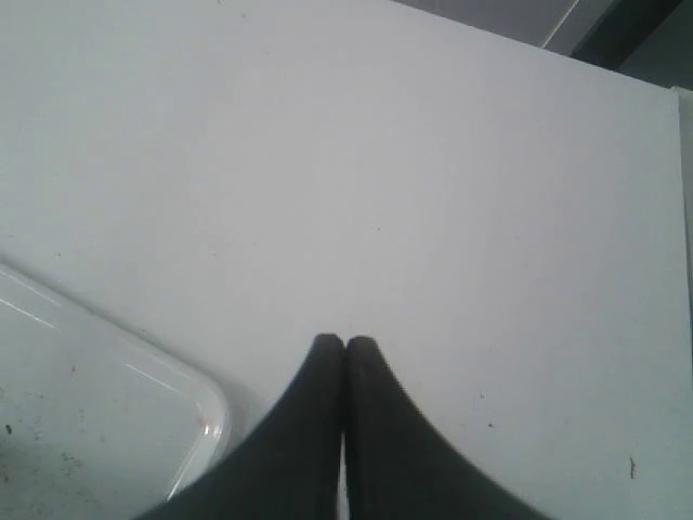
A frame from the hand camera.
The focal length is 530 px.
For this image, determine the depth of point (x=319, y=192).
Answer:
0.418 meters, roughly.
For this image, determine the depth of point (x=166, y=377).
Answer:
0.343 meters, roughly.
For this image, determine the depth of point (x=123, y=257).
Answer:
0.373 meters, roughly.
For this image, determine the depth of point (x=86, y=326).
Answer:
0.346 meters, roughly.
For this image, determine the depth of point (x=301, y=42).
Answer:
0.472 meters, roughly.
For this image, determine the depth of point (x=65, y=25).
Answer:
0.438 meters, roughly.
